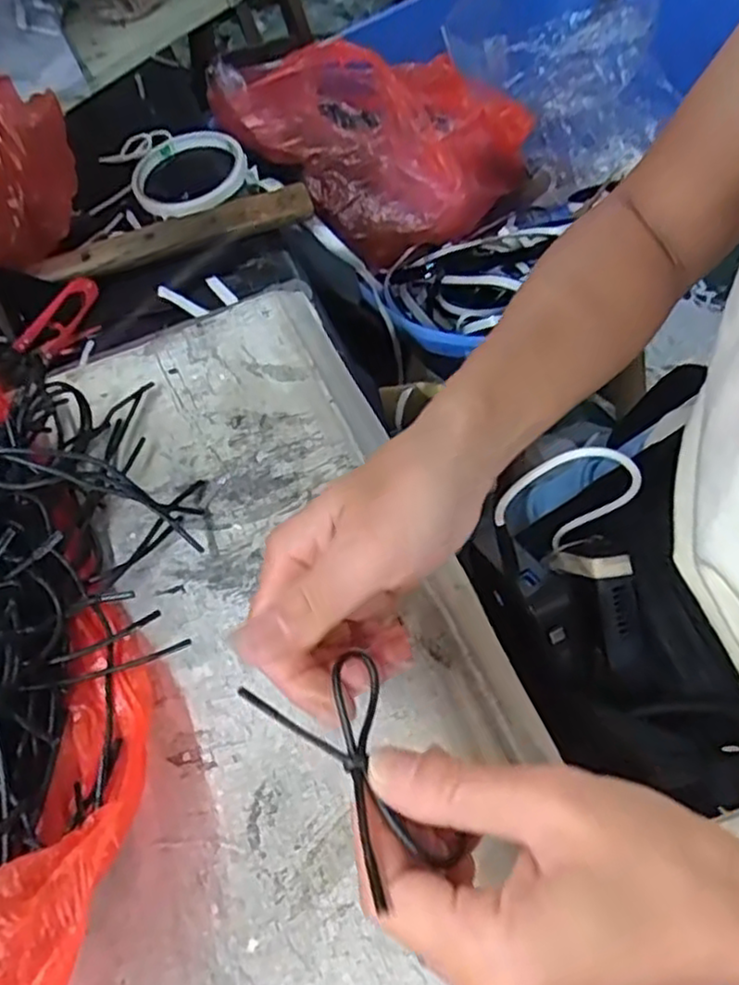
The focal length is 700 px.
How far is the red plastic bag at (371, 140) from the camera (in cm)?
71.1
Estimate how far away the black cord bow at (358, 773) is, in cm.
22.1
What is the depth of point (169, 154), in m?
0.52
